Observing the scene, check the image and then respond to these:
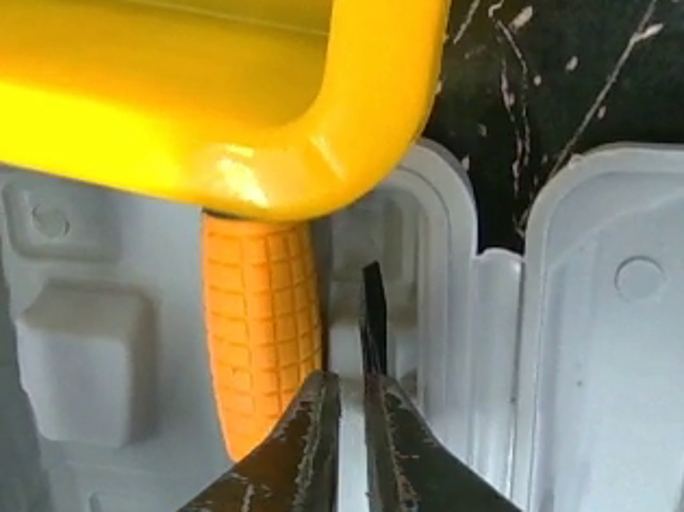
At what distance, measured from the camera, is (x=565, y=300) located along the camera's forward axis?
0.160 m

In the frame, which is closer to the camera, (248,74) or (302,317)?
(248,74)

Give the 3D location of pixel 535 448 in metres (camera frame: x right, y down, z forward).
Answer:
(0.039, 0.039, 0.168)

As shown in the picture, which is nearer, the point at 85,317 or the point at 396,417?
the point at 396,417

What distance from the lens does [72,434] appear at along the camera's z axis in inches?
7.34

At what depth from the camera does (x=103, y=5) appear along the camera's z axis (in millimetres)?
161

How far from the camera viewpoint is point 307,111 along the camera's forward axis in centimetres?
10.1

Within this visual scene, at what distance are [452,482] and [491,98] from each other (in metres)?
0.084

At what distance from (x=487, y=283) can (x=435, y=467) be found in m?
0.052

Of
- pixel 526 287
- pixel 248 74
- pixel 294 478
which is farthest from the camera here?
pixel 526 287

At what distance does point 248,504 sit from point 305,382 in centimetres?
5.8

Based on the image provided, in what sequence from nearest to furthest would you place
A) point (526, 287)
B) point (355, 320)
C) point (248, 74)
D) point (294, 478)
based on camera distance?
point (294, 478) → point (248, 74) → point (526, 287) → point (355, 320)

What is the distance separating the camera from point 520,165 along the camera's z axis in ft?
0.518

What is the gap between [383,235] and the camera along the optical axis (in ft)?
0.551

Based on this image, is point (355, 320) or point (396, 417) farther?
point (355, 320)

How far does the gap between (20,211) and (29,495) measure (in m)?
0.073

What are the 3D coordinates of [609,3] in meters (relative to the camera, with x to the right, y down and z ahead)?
(0.046, -0.043, 0.145)

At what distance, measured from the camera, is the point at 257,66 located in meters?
0.129

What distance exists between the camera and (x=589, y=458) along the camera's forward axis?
167 millimetres

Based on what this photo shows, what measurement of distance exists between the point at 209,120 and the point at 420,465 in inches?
1.92

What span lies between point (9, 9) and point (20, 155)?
0.154 feet

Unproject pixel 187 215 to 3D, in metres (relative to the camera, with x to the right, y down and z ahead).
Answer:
(-0.031, -0.008, 0.175)

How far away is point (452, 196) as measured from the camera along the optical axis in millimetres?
141
